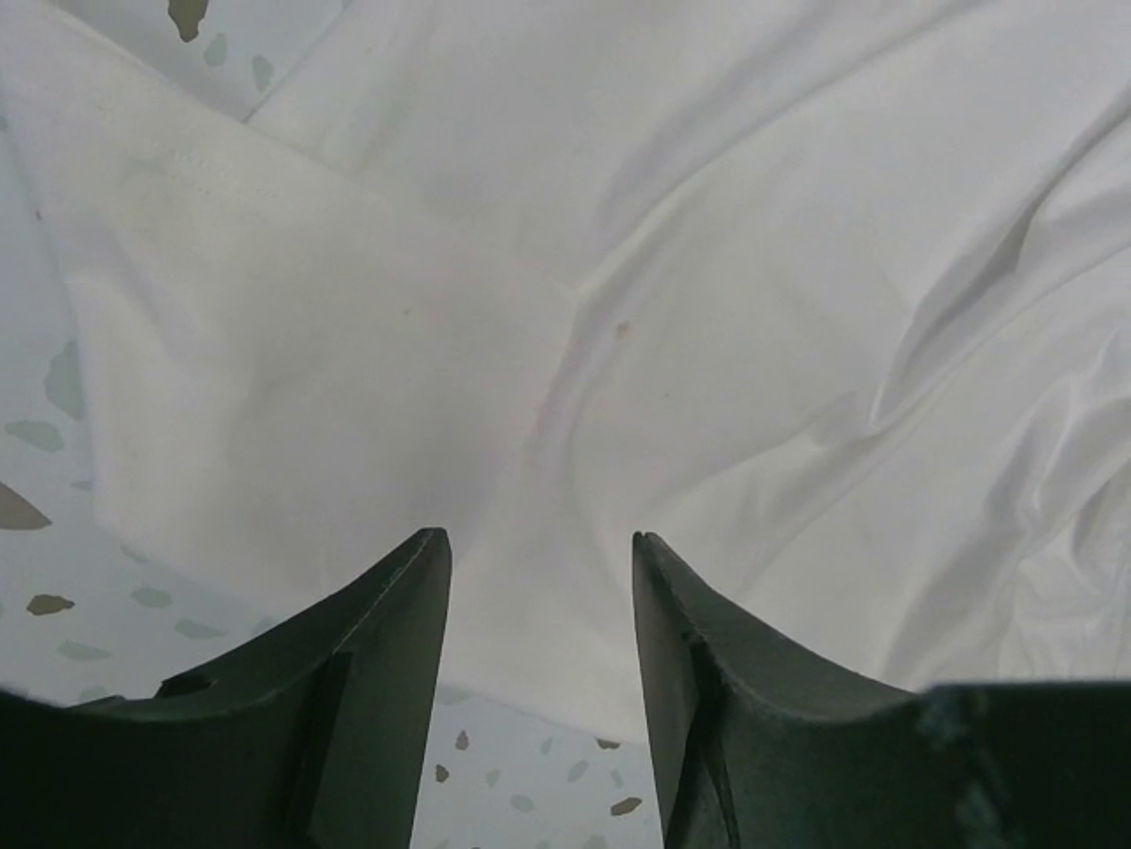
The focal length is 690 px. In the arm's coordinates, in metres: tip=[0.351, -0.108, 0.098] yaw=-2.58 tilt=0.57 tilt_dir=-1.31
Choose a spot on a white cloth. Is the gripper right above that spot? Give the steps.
White cloth: pixel (751, 282)
Where the gripper would land: (499, 427)
Error right in the image: about 0.088 m
Error up in the image: about 0.046 m
Image right, in the arm's axes = (cos(yaw), sin(yaw)) = (cos(-2.58), sin(-2.58)) = (-0.846, -0.533)
Image up, in the arm's axes = (-sin(yaw), cos(yaw)) = (0.533, -0.846)
Move = error right * image right + error up * image up = 0.088 * (-0.846, -0.533) + 0.046 * (0.533, -0.846) = (-0.050, -0.086) m
Goal = tip + move = (0.351, -0.108) + (-0.050, -0.086) = (0.301, -0.194) m
Distance to move = sqrt((-0.050)^2 + (-0.086)^2) = 0.099 m
Lined up (within 0.02 m)? 0.099 >= 0.02, so no
